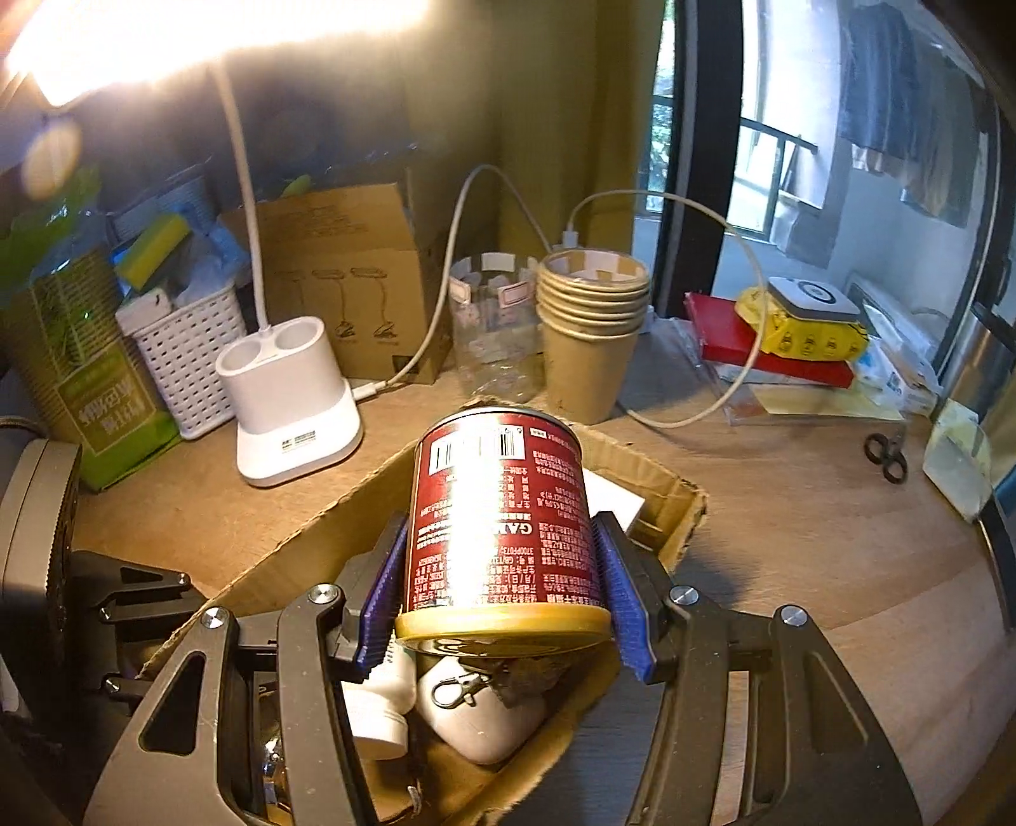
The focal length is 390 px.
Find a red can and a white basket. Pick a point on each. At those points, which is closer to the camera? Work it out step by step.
Red can: at (502, 577), depth ≈ 7.7 cm
White basket: at (181, 345), depth ≈ 22.6 cm
Comparison: 7.7 < 22.6
Answer: red can
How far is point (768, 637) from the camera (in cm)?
6.1
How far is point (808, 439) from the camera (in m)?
0.258
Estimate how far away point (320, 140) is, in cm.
25.9
